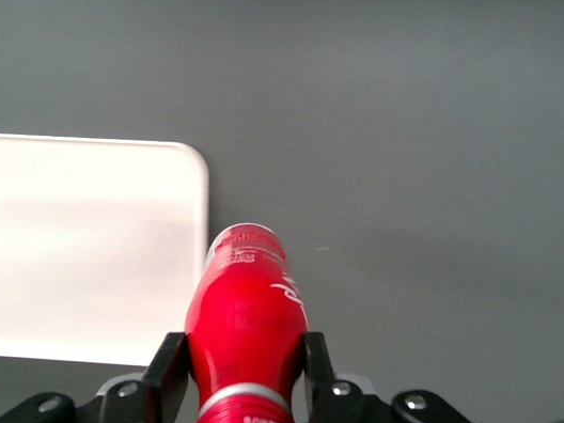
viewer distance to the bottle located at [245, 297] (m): 0.15
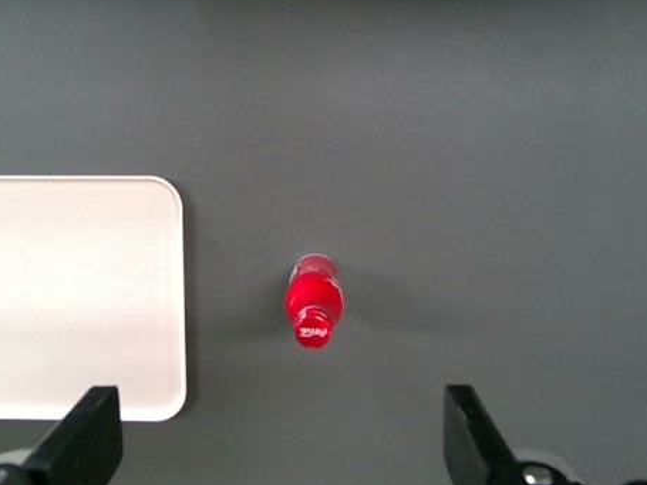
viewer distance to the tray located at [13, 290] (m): 0.59
